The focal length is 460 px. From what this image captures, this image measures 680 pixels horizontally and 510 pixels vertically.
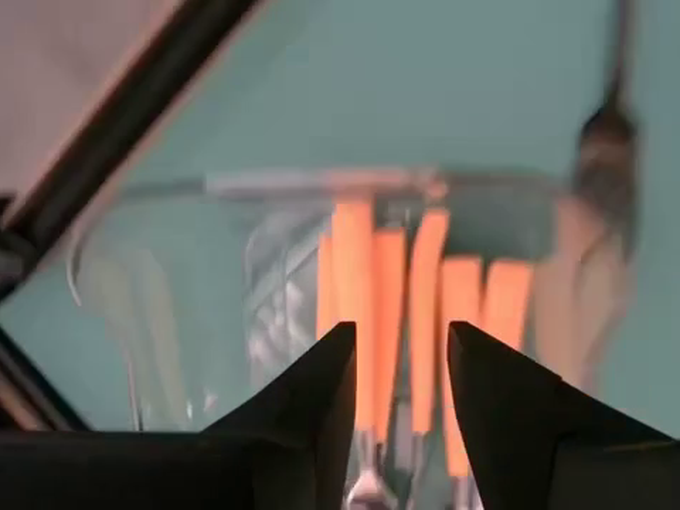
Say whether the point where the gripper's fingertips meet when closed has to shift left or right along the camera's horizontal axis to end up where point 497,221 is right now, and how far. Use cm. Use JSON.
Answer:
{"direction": "right", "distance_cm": 6.0}

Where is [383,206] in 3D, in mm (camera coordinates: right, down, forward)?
(22, -24, 228)

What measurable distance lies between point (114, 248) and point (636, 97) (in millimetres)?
280

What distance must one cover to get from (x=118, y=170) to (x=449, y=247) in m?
0.188

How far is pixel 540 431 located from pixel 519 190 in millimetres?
169

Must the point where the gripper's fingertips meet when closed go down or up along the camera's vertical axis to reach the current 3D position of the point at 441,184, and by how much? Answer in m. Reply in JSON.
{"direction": "up", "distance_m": 0.054}

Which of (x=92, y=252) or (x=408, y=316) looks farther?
(x=92, y=252)

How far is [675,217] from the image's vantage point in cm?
19.7

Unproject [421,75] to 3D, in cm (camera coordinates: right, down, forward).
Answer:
(3.8, -8.4, 21.5)

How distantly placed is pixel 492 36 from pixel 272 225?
0.139 m

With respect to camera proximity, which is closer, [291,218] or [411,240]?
[411,240]

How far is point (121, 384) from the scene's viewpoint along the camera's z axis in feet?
0.921

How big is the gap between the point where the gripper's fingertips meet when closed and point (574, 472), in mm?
57

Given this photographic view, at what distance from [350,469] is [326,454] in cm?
19.2

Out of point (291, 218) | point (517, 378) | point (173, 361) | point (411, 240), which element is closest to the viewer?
point (517, 378)

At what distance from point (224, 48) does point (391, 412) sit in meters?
0.202

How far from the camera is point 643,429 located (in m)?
0.058

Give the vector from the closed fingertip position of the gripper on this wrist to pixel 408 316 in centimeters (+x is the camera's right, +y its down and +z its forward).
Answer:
(1.8, 0.9, 10.5)

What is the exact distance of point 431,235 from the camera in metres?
0.206

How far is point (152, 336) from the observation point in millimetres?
271

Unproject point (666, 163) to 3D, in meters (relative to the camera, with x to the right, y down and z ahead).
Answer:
(0.144, -0.040, 0.195)

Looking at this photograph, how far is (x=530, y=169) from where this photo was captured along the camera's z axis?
0.685ft

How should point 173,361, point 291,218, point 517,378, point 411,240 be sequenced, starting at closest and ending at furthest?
point 517,378 → point 411,240 → point 291,218 → point 173,361

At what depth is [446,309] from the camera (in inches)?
8.24

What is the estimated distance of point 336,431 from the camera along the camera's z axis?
72mm

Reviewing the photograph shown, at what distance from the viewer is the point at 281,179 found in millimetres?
239

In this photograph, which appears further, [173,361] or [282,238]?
[173,361]
